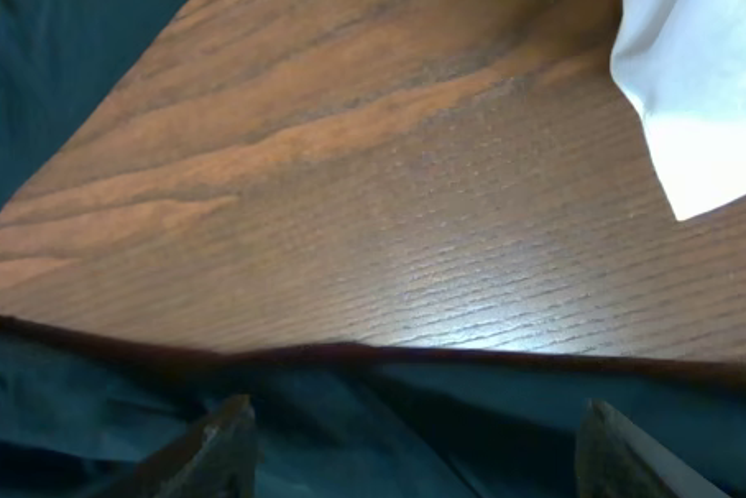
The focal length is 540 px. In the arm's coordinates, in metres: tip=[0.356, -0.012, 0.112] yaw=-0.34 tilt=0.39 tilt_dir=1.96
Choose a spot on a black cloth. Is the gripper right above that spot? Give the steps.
Black cloth: at (419, 442)
Spot straight below the gripper: (500, 289)
Gap right in the picture ≈ -0.032 m
Gap up in the picture ≈ -0.066 m
Picture right, in the arm's axes = (cos(yaw), sin(yaw)) = (cos(-0.34), sin(-0.34)) = (0.943, -0.333)
Picture up, in the arm's axes = (-sin(yaw), cos(yaw)) = (0.333, 0.943)
Move = gap right · picture right + gap up · picture up = -0.032 · (0.943, -0.333) + (-0.066) · (0.333, 0.943) = (-0.052, -0.052) m
New position = tip + move = (0.356, -0.012) + (-0.052, -0.052) = (0.304, -0.064) m
Distance to move = √((-0.052)² + (-0.052)²) = 0.074 m
Lined up (within 0.02 m)? 0.074 ≥ 0.02, so no
